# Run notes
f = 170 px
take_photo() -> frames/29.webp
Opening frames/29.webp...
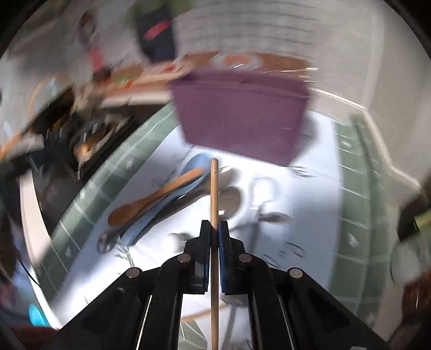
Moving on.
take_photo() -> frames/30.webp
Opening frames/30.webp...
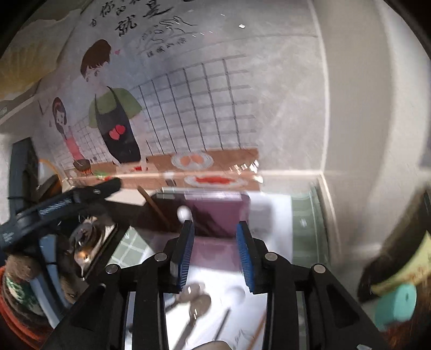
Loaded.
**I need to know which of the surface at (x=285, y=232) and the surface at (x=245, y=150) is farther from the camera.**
surface at (x=245, y=150)

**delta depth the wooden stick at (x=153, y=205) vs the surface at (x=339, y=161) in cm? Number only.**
6.9

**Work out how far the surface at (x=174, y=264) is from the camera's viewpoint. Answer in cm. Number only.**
7.1

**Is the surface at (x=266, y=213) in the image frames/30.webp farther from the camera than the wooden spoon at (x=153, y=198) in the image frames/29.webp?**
Yes

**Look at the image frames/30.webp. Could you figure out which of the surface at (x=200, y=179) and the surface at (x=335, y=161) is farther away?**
surface at (x=200, y=179)

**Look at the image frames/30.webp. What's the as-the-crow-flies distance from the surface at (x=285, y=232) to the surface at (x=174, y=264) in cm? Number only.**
27.8

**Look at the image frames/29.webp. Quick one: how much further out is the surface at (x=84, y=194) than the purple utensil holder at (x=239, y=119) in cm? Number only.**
3.7

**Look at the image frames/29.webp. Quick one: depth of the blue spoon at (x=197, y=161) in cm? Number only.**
21.5

